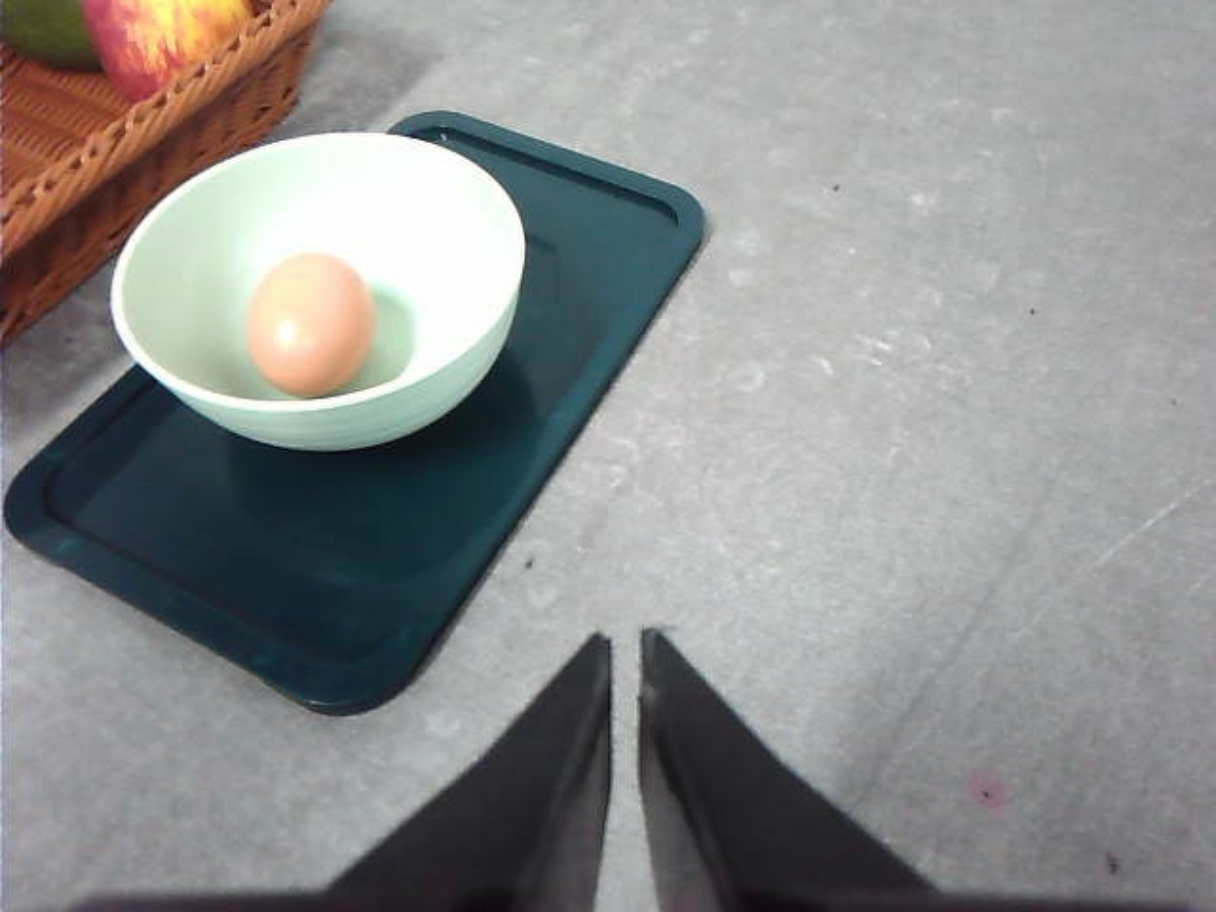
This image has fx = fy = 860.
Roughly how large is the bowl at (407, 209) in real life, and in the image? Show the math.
Physical size ≈ 13.0 cm
Edges: (113, 291), (517, 291)
Size in pixels = 517 − 113 = 404 px
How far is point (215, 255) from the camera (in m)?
0.320
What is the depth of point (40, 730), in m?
0.262
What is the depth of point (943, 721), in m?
0.269
